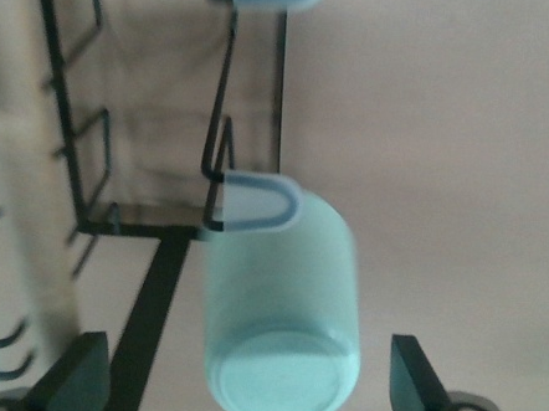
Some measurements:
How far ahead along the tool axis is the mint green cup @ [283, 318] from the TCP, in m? 0.040
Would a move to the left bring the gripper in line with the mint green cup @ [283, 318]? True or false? False.
